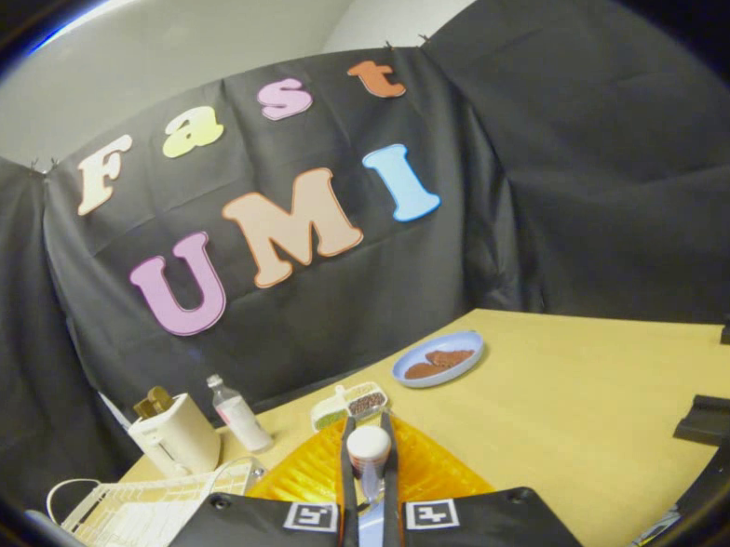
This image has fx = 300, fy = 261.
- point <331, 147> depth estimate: 969 mm
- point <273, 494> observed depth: 70 mm
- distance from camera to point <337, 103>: 983 mm
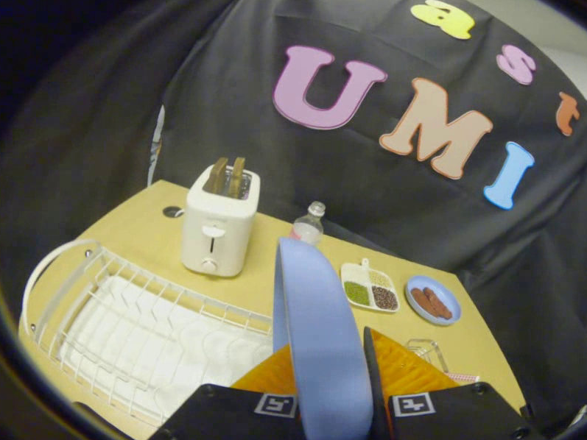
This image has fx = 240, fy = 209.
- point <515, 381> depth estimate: 273 mm
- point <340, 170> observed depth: 793 mm
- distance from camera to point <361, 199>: 829 mm
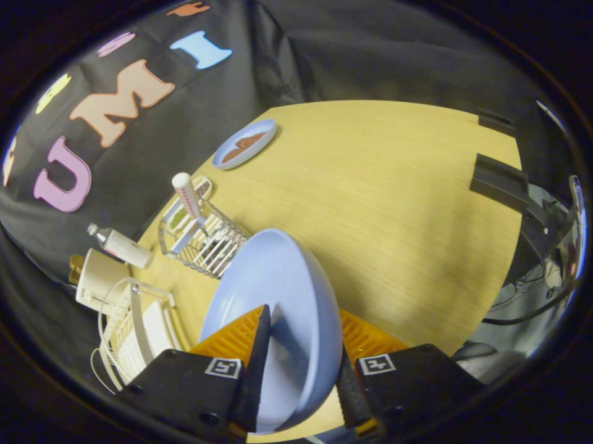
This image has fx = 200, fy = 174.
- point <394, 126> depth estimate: 272 mm
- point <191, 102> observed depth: 570 mm
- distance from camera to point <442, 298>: 120 mm
